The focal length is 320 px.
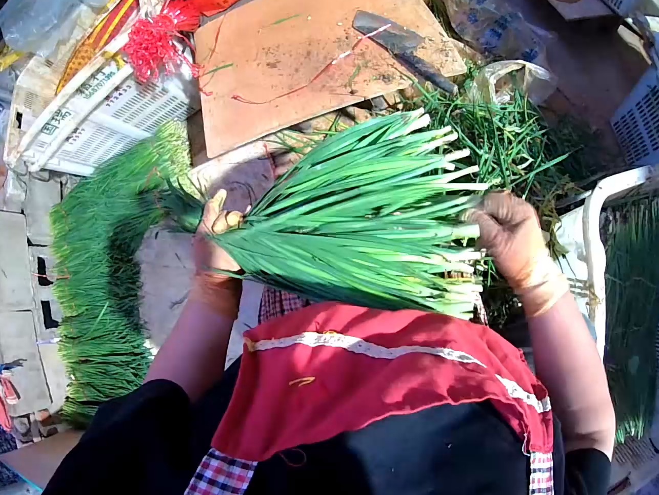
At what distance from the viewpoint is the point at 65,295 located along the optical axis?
91.6 cm

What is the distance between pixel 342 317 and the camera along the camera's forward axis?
0.728 feet

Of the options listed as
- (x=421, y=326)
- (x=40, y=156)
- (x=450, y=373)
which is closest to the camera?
(x=450, y=373)

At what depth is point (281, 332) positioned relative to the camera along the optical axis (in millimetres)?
218

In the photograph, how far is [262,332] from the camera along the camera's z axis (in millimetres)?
226

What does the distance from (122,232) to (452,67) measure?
103.1cm

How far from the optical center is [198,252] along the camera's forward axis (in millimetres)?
370

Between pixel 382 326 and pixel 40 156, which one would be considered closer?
pixel 382 326

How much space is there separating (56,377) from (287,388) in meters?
1.248

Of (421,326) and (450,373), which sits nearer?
(450,373)

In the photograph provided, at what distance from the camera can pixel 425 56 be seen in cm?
50.0

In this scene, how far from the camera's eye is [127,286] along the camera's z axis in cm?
89.0

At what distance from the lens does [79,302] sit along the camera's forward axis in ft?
2.967

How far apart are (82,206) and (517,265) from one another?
1279 mm

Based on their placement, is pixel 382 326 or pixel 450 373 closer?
pixel 450 373

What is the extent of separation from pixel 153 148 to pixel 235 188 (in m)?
0.323

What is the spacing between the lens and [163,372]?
0.306 meters

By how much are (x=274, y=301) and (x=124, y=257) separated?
828 millimetres

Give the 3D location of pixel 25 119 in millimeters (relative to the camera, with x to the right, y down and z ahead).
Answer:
(-1008, -450, 624)

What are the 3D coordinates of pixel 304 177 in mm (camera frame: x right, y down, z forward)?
(-27, -78, 347)

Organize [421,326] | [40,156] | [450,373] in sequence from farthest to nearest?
[40,156], [421,326], [450,373]

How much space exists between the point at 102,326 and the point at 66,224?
1.483 ft

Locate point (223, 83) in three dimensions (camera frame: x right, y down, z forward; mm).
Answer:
(-223, -369, 607)
